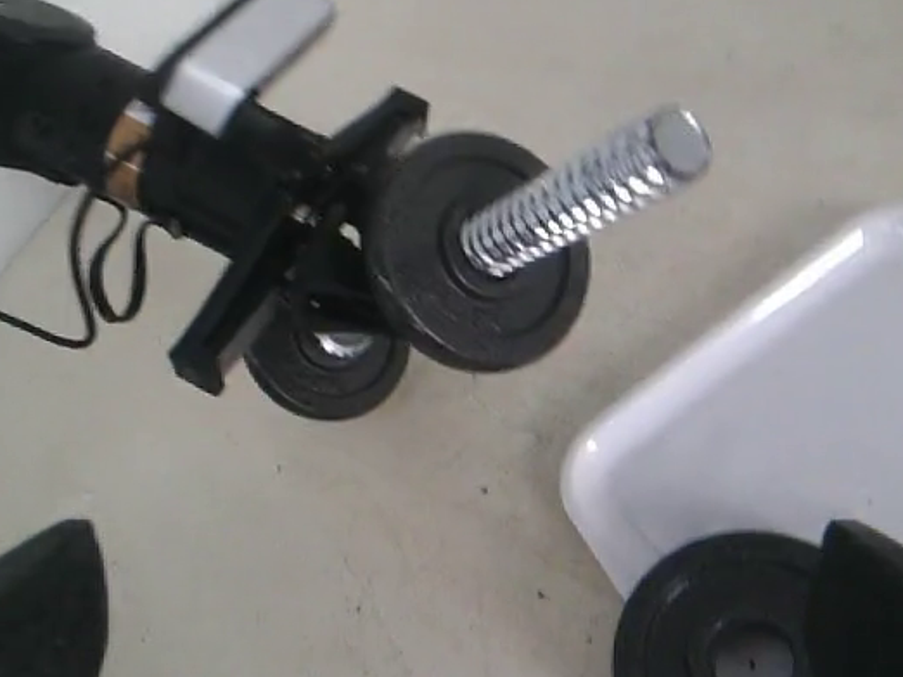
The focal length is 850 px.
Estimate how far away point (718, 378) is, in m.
0.367
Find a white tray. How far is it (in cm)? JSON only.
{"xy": [898, 386], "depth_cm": 32.4}
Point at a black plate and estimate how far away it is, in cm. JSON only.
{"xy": [739, 674], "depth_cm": 28.6}
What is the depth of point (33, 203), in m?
0.890
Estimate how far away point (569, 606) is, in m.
0.348
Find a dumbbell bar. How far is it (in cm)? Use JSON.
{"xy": [578, 198], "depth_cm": 24.8}
